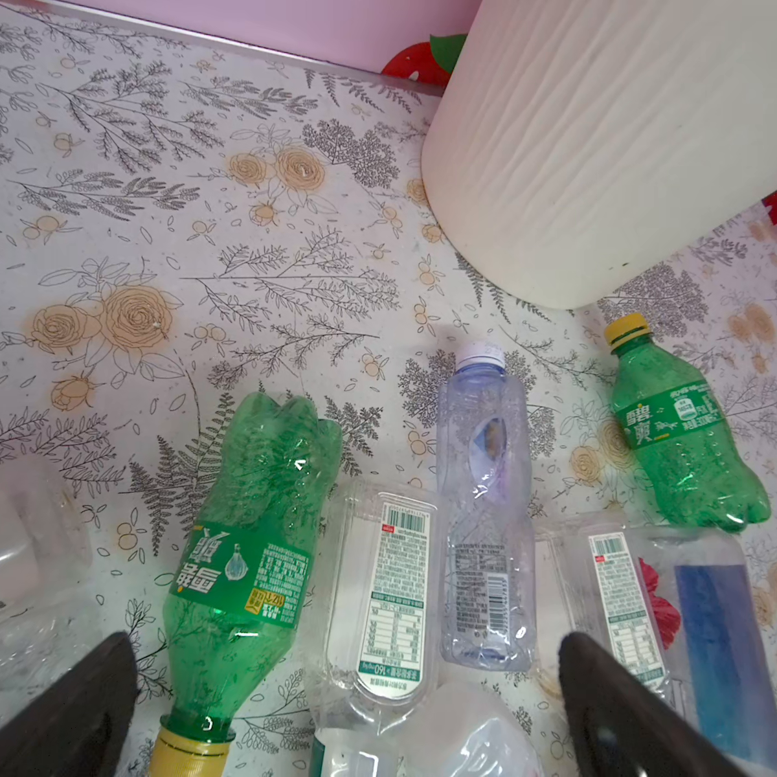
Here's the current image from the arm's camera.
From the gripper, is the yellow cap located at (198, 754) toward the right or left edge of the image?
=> left
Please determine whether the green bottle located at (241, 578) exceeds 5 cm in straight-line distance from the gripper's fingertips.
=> yes
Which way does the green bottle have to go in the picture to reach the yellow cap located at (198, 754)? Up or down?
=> down
